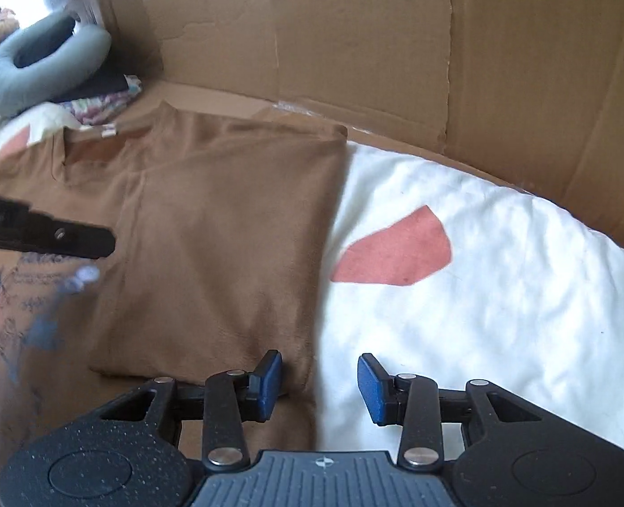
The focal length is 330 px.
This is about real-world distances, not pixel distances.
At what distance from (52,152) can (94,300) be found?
29.7 centimetres

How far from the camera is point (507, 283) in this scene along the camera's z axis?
181 mm

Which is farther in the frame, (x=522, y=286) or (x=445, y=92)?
(x=445, y=92)

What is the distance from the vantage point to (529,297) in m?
0.172

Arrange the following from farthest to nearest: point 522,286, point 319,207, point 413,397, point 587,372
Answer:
point 319,207, point 522,286, point 587,372, point 413,397

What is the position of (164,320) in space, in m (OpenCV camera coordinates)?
(-0.087, 0.038, 0.180)

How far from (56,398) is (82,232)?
11.0cm

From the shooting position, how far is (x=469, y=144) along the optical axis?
0.866ft

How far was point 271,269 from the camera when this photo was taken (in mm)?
196

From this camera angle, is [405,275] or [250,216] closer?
[405,275]

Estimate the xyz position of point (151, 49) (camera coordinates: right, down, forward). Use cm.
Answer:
(-30.3, -38.7, 48.6)

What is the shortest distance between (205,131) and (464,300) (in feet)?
0.914

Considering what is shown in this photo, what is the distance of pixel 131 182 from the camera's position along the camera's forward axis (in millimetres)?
273

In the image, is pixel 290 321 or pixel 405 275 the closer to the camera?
pixel 290 321

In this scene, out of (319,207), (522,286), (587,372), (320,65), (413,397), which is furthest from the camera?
(320,65)

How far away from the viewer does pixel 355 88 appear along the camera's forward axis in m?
0.307

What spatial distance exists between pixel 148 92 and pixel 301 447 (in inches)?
23.82

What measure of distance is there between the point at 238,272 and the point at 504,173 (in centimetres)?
23.9

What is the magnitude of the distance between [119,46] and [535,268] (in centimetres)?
75.8

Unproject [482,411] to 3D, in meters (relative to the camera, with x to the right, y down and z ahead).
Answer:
(0.042, 0.038, 0.067)

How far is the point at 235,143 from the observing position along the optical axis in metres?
0.287

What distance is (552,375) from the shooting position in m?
0.141

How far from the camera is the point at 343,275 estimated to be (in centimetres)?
20.1
